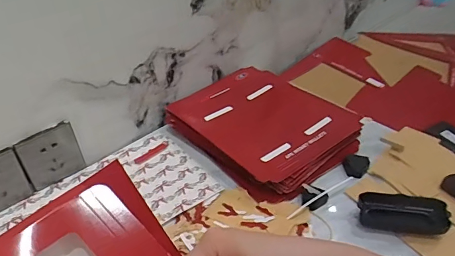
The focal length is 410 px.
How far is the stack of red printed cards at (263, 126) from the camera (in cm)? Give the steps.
Opposite edges: (166, 108), (358, 147)
Physical span ≈ 33.4 cm
Span in the image = √((358 - 166)² + (147 - 108)²) = 196 px
Distance from the camera = focal length · physical span / span in the image = 410 · 33.4 / 196 = 69.9 cm
